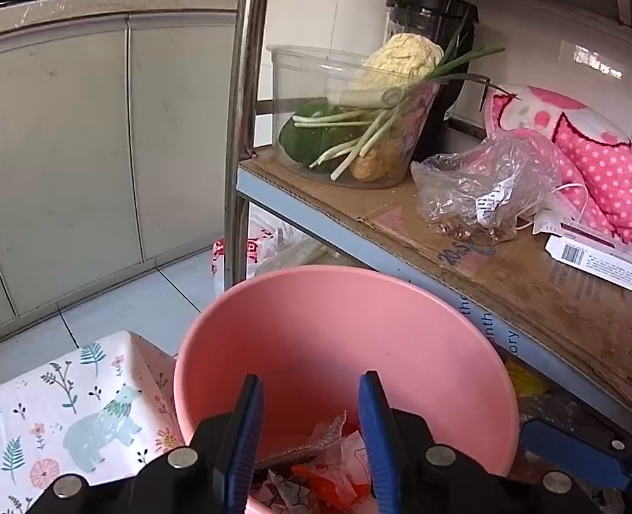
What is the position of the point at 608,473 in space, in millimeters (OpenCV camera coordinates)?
(126, 89, 112)

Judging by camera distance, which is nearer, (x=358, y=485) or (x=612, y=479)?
(x=612, y=479)

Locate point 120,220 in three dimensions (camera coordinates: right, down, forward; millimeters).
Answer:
(-498, -99, 909)

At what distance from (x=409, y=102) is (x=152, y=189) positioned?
742 mm

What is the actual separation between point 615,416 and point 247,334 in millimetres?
338

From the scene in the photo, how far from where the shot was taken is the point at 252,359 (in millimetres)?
302

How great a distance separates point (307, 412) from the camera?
37.4 cm

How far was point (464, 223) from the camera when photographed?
1.199 ft

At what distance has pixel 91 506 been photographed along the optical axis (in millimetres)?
58

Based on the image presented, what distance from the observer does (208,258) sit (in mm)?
1163

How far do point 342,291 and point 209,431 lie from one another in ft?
0.79

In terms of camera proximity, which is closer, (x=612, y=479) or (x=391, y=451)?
(x=391, y=451)

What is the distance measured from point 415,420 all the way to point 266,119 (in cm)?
50.7

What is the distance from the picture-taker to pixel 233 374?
28.0cm

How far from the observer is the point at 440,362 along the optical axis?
0.31 m

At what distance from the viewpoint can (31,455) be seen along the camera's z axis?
0.567 ft

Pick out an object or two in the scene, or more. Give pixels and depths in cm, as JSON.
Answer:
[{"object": "metal shelf", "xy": [526, 281], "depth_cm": 33.8}, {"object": "plastic bag", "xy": [482, 192], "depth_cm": 34.2}, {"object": "pink bucket", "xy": [349, 326], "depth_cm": 34.0}, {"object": "barcode", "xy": [571, 253], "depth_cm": 37.5}, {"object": "trash", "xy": [323, 481], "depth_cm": 26.0}]

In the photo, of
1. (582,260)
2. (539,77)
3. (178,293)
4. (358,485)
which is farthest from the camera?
(178,293)
